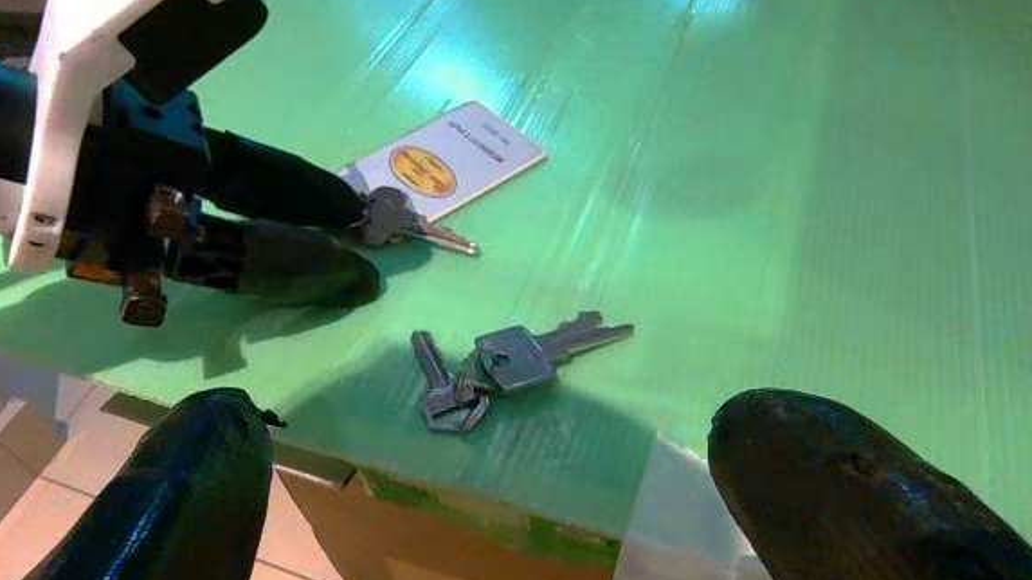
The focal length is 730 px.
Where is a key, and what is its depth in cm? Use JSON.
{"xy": [517, 359], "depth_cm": 22.1}
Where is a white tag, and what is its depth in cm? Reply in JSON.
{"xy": [458, 157], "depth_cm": 29.7}
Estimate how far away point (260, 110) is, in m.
0.340
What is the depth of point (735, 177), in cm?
26.9
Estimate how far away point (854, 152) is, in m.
0.270
